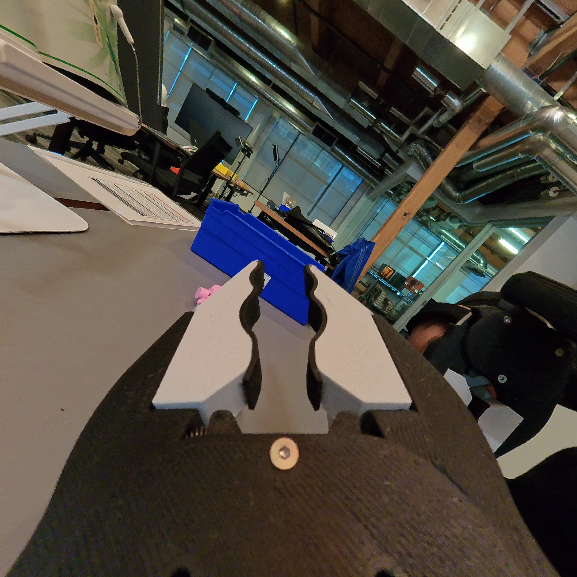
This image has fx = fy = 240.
**Distance between point (x=541, y=432) and point (x=294, y=327) please
Report lengths in inches. Return JSON.**
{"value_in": 105.5}

**How far does the camera sit from point (x=418, y=18), in inches? Return JSON.**
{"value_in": 75.3}

**Which would the camera see as farther away: point (x=541, y=432) or point (x=239, y=300)? Return JSON.**
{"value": "point (x=541, y=432)"}

**Estimate the extra distance from the camera to point (x=13, y=452) compared with point (x=407, y=344). Report lengths in inches. Return JSON.**
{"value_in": 1.2}

**Quick one: depth of point (x=294, y=327), in inches? Return JSON.**
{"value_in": 17.9}

**depth of point (x=364, y=270)
Report lengths in inches. Return JSON.**
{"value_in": 112.7}

**What distance separates point (x=239, y=300) from point (x=407, y=344), in inches? Return JSON.**
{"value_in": 2.6}

